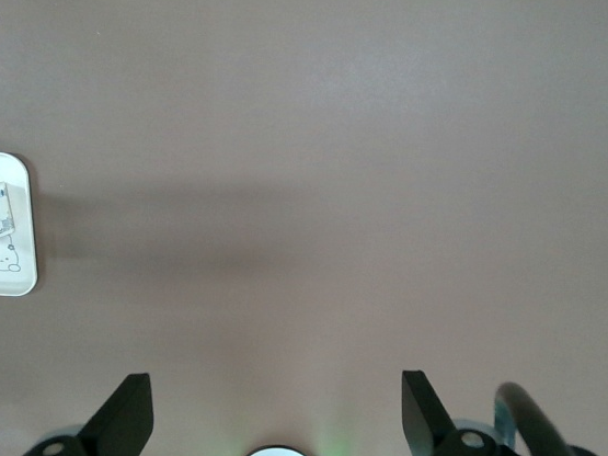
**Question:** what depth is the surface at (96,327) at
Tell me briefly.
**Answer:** The surface at (96,327) lies at roughly 678mm from the camera.

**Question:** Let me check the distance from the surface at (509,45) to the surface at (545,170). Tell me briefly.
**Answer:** Measured in 3D, the distance from the surface at (509,45) to the surface at (545,170) is 185mm.

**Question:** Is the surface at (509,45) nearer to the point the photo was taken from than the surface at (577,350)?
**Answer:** yes

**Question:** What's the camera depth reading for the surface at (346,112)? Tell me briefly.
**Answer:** Relative to the camera, the surface at (346,112) sits at a depth of 597mm.

